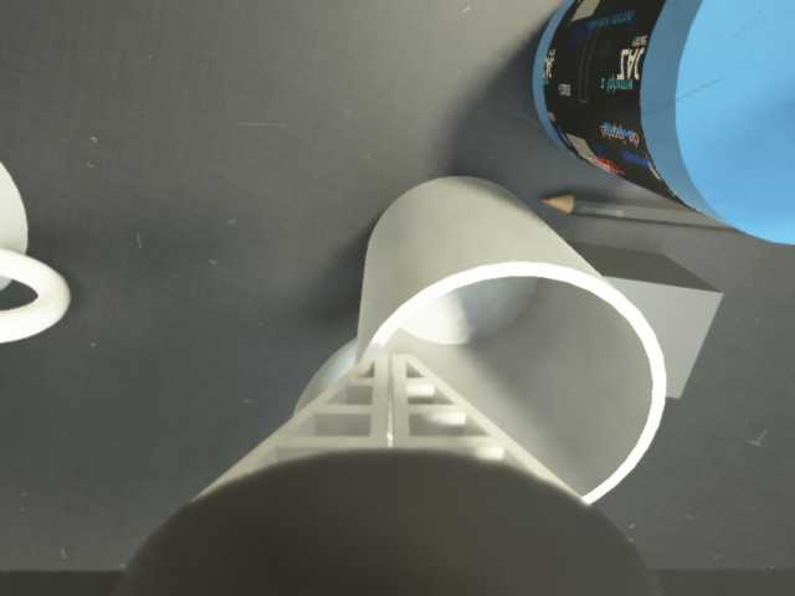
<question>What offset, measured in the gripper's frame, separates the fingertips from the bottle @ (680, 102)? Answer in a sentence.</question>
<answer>The arm brings its fingertips to the bottle @ (680, 102) by translating the gripper 2.2 inches right, 2.1 inches up and 0.6 inches forward.</answer>
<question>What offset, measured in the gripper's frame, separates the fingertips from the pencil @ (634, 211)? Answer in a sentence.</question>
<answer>The arm brings its fingertips to the pencil @ (634, 211) by translating the gripper 3.8 inches right, 0.2 inches up and 4.6 inches forward.</answer>
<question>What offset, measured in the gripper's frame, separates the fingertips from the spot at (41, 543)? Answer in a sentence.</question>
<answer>The arm brings its fingertips to the spot at (41, 543) by translating the gripper 7.4 inches left, 6.9 inches down and 4.7 inches forward.</answer>
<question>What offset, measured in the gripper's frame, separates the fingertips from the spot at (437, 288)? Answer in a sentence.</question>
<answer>The arm brings its fingertips to the spot at (437, 288) by translating the gripper 0.4 inches right, 0.5 inches up and 0.7 inches forward.</answer>
